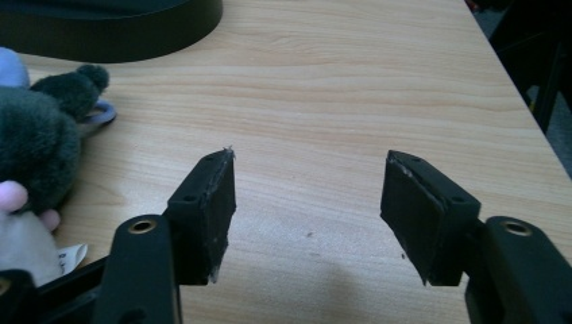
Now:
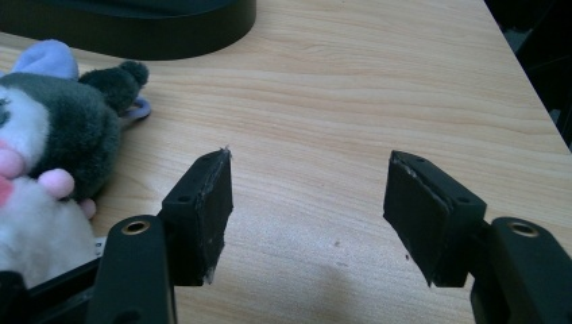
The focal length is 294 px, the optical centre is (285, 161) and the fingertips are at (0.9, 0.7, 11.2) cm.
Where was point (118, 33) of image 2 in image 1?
[74, 36]
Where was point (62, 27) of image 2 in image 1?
[10, 33]
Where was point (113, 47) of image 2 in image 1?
[70, 52]
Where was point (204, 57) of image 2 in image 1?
[170, 56]
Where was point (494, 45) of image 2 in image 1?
[464, 25]
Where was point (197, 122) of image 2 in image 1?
[165, 122]
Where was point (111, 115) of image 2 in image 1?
[67, 122]
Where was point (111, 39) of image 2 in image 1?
[68, 44]
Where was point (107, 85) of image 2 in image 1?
[61, 91]
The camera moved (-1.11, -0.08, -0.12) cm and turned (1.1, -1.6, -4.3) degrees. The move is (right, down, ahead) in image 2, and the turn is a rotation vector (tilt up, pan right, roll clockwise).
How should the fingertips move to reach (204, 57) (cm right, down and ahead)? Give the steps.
Same point in image 1: (170, 56)
Lens distortion: small
Without the rotation = (170, 56) rotated by (-1.1, 1.6, 4.3) degrees = (188, 55)
Shift in x = 188 − 204 = -16 px
Pixels from centre = 188 − 285 = -97 px
Depth = (focal length × move right − pixels from centre × move ahead) / shift = (294 × (-1.11) − (-97) × (-0.12)) / (-16) = (-326.34 − 11.64) / (-16) = -337.98 / (-16) = 21.1 cm
Right of the camera = (x − centre x) × depth / focal length = (204 − 285) × 21.1 / 294 = -5.8 cm
Down from the camera = (y − centre y) × depth / focal length = (57 − 161) × 21.1 / 294 = -7.5 cm
From the fingertips = (right, down, depth) − fingertips = (-5.8, -7.5, 21.1) − (0.9, 0.7, 11.2) = (-6.7, -8.2, 9.9) cm
Between the fingers? no
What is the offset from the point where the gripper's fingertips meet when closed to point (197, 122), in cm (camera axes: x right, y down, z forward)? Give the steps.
Same point in image 1: (165, 122)
Lens distortion: small
Without the rotation = (165, 122) rotated by (-1.1, 1.6, 4.3) degrees = (178, 120)
Shift in x = 178 − 197 = -19 px
Pixels from centre = 178 − 285 = -107 px
Depth = (focal length × move right − pixels from centre × move ahead) / shift = (294 × (-1.11) − (-107) × (-0.12)) / (-19) = (-326.34 − 12.84) / (-19) = -339.18 / (-19) = 17.9 cm
Right of the camera = (x − centre x) × depth / focal length = (197 − 285) × 17.9 / 294 = -5.4 cm
Down from the camera = (y − centre y) × depth / focal length = (122 − 161) × 17.9 / 294 = -2.4 cm
From the fingertips = (right, down, depth) − fingertips = (-5.4, -2.4, 17.9) − (0.9, 0.7, 11.2) = (-6.3, -3.1, 6.7) cm
Between the fingers? no
